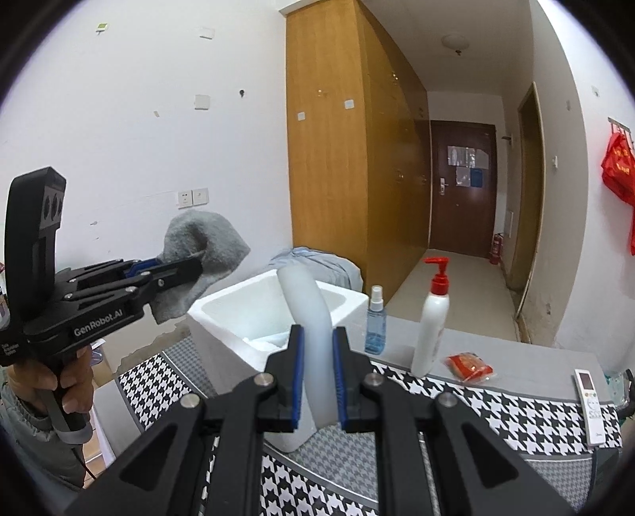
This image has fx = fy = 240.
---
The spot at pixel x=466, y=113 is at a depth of 8.3 feet.
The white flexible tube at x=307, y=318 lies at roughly 0.4 feet from the camera.
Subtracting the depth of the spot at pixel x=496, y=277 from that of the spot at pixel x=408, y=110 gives -1.6 feet.
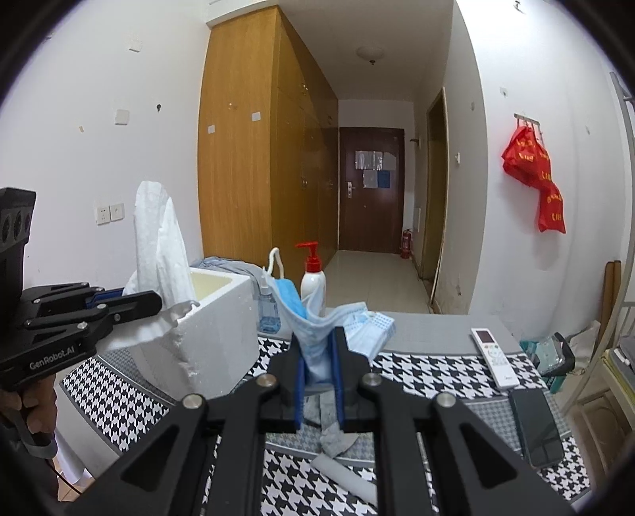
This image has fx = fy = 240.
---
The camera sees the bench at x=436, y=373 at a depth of 1.2 feet.
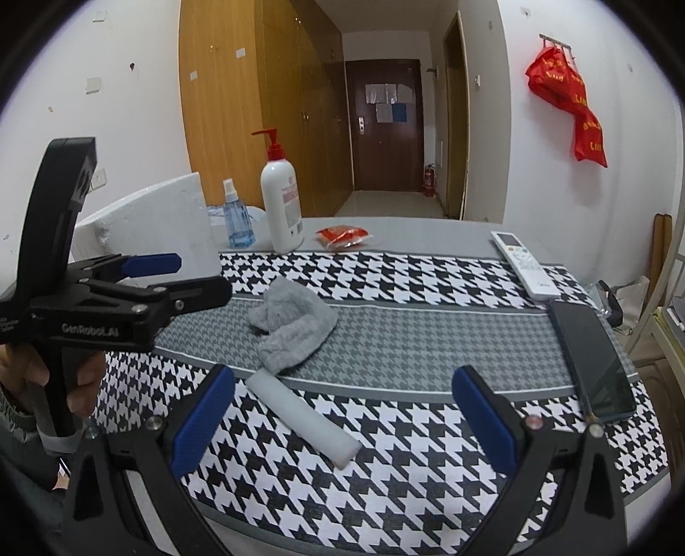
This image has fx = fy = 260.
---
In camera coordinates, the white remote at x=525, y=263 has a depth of 1.0 feet.
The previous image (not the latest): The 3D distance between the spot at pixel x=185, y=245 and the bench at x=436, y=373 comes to 5.4 feet.
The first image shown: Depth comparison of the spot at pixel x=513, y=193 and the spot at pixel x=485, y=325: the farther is the spot at pixel x=513, y=193.
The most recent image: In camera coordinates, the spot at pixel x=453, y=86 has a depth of 5.9 feet.
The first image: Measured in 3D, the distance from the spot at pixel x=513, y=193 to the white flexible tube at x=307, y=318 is 11.0 feet.
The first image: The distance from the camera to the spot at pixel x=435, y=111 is 9.2 feet.
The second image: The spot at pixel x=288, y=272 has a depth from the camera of 6.2 feet.
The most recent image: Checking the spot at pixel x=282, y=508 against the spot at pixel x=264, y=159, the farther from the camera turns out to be the spot at pixel x=264, y=159.
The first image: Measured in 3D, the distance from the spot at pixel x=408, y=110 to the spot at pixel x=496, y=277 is 7.2 feet.
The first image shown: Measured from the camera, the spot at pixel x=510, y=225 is 7.7 feet away.
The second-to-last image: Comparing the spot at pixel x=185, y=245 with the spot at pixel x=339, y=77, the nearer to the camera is the spot at pixel x=185, y=245.
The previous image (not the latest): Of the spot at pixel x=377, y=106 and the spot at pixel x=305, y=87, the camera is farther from the spot at pixel x=377, y=106.
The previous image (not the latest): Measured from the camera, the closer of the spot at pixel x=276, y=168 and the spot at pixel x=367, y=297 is the spot at pixel x=276, y=168.
